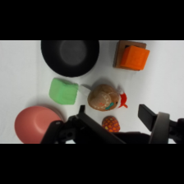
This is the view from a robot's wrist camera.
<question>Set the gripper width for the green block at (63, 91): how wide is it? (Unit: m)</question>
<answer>approx. 0.099 m</answer>
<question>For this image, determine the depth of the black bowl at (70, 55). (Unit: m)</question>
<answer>approx. 0.358 m</answer>
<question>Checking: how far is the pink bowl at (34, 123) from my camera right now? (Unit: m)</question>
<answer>approx. 0.408 m</answer>
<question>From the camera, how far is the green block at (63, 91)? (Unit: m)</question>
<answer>approx. 0.343 m</answer>
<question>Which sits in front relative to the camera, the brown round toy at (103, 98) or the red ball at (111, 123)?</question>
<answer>the brown round toy</answer>
